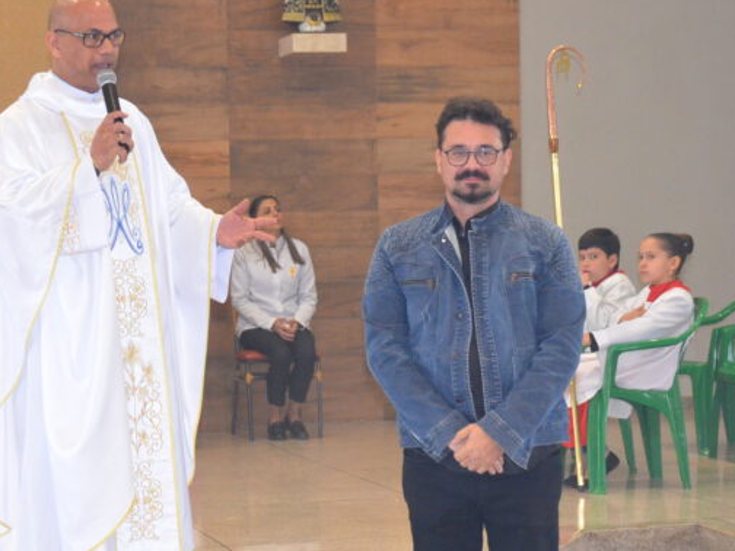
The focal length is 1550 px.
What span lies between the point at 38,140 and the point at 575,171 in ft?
20.2

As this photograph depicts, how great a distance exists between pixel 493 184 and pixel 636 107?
648cm

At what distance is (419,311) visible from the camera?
3.44 metres

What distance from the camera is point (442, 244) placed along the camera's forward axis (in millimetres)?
3427

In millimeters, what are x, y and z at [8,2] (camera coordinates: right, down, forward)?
(-1844, -1406, 7892)

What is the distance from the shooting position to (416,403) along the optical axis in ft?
10.9

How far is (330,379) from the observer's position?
908 cm

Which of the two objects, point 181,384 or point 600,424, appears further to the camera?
point 600,424

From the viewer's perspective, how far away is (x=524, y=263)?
339 centimetres

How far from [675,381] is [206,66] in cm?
351

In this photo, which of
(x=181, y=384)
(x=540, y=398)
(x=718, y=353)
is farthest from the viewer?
(x=718, y=353)

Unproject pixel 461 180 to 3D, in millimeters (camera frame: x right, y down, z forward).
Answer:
(201, -205, 3380)

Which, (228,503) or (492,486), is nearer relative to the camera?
(492,486)

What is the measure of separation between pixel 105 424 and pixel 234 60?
17.6 feet

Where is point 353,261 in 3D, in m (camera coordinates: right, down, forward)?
(-0.08, -0.08, 9.10)

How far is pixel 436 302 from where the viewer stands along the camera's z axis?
3.42 meters

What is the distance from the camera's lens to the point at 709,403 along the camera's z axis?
738cm

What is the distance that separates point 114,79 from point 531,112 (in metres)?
6.02

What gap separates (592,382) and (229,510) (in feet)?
5.05

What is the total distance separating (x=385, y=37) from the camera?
9141 mm

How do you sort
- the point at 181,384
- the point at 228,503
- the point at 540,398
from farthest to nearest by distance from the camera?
the point at 228,503 → the point at 181,384 → the point at 540,398

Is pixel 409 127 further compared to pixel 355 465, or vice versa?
pixel 409 127

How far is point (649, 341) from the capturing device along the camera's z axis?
21.0 feet
